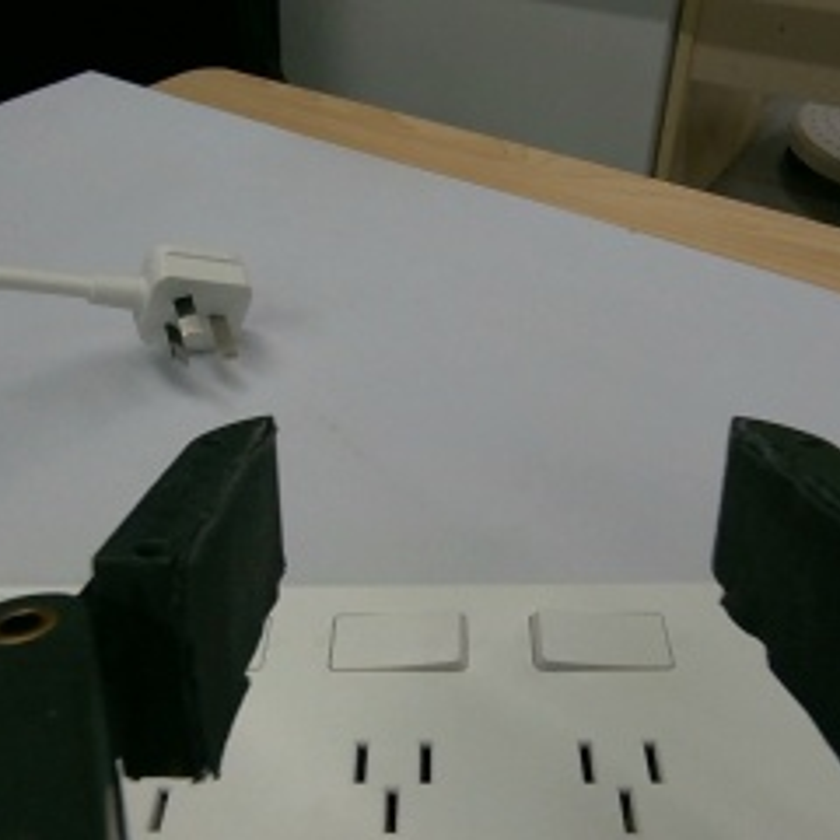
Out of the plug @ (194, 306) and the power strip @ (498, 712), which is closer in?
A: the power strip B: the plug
A
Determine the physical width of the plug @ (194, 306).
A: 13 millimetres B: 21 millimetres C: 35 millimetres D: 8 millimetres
C
